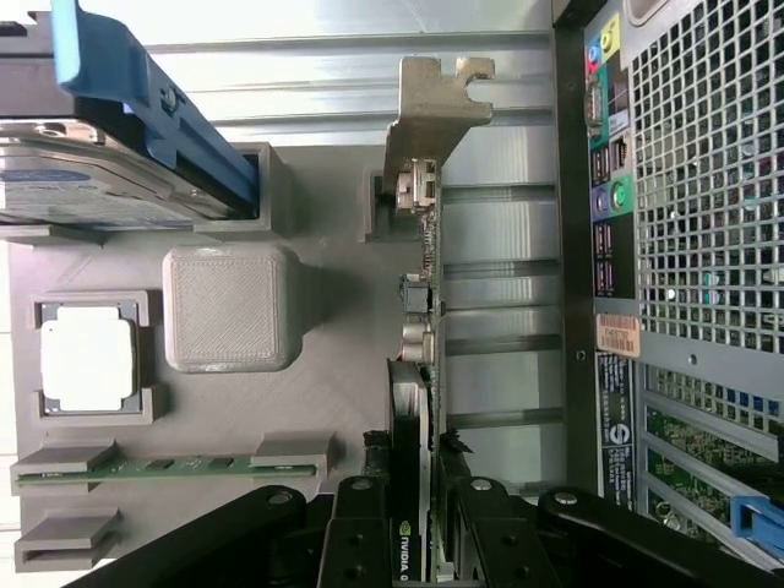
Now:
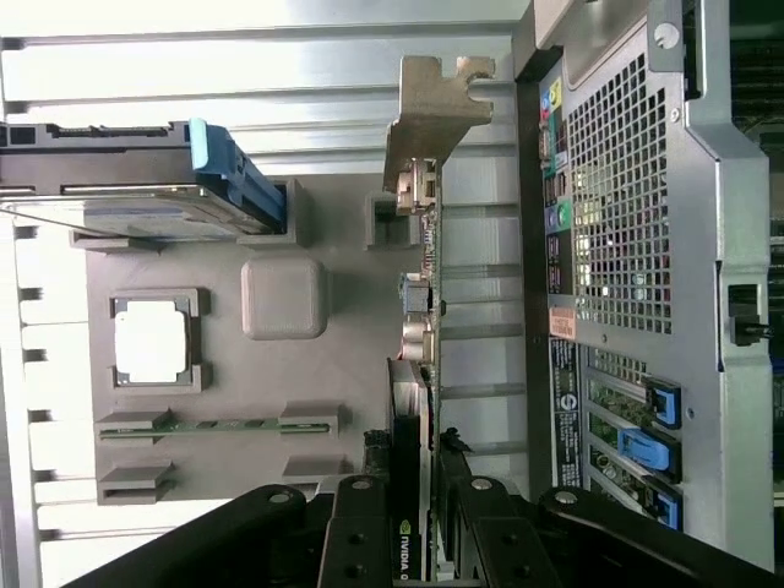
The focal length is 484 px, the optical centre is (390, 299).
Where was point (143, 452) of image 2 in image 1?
[79, 500]
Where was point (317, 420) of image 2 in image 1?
[301, 461]
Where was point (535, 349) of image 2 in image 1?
[579, 367]
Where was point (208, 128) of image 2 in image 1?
[83, 14]
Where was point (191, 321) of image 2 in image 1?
[140, 332]
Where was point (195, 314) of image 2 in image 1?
[145, 323]
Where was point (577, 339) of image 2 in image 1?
[640, 357]
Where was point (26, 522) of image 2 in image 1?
out of view
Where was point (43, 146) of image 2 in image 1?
out of view
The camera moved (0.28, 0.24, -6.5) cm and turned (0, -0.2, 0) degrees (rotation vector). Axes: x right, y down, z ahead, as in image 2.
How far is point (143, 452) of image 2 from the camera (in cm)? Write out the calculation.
Match in image 1: (79, 500)
Lens distortion: small
Corrected for the turn = (79, 500) rotated by (0, 0.2, 0) degrees = (81, 500)
Disparity in x = 81 - 143 = -62 px
Pixels from centre = 81 - 390 = -309 px
Depth = (focal length * move right - pixels from centre * move ahead) / disparity = (484 * 0.28 - (-309) * (-6.5)) / (-62) = (135.52 - 2008.5) / (-62) = -1872.98 / (-62) = 30.2 cm
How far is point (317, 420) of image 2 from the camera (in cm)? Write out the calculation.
Match in image 1: (301, 461)
Lens distortion: small
Corrected for the turn = (301, 461) rotated by (0, 0.2, 0) degrees = (303, 461)
Disparity in y = 461 - 420 = 41 px
Pixels from centre = 461 - 299 = 162 px
Depth = (focal length * move down - pixels from centre * move ahead) / disparity = (484 * 0.24 - 162 * (-6.5)) / 41 = (116.16 - (-1053)) / 41 = 1169.16 / 41 = 28.5 cm
